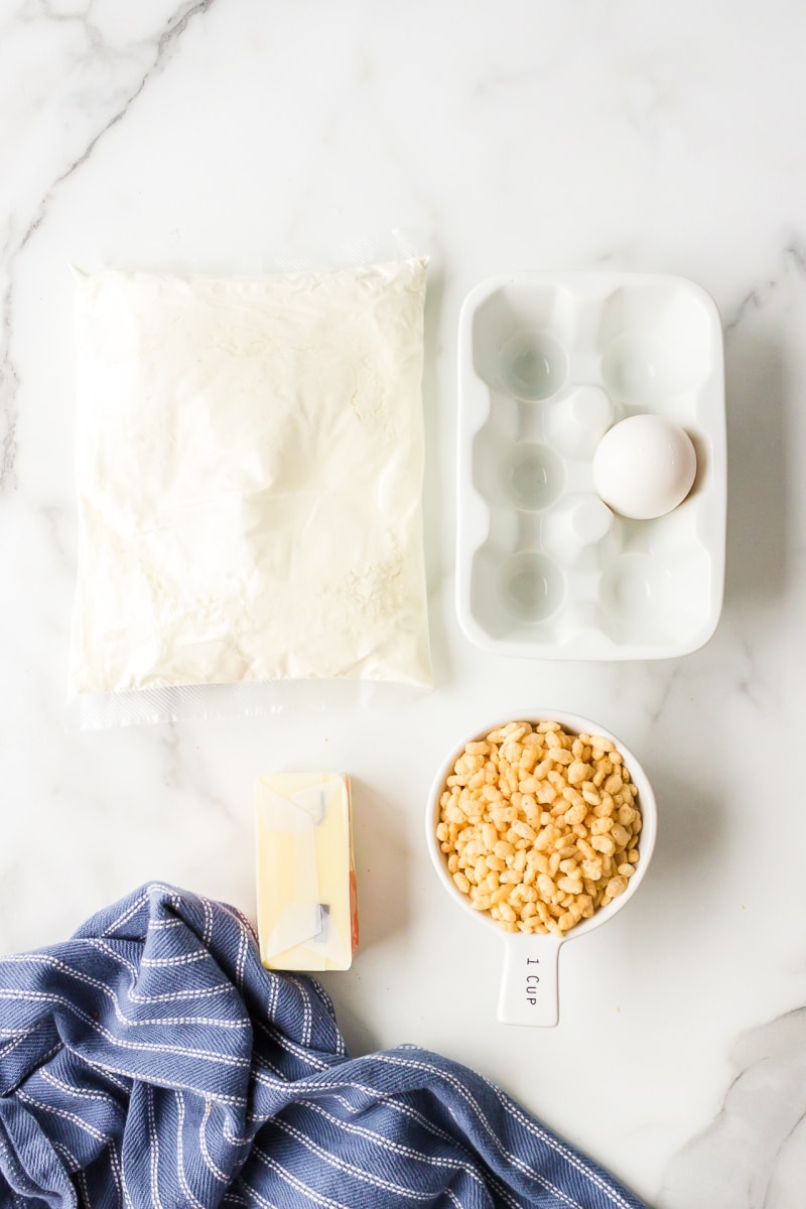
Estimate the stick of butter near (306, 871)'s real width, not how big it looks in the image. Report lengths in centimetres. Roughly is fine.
4 cm
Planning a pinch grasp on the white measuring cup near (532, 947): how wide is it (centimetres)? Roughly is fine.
8 cm
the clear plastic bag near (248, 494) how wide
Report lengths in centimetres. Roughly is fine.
15 cm
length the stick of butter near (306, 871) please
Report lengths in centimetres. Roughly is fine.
8 cm
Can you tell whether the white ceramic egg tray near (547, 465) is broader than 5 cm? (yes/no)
yes
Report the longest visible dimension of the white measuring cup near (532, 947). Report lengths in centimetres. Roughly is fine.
12 cm
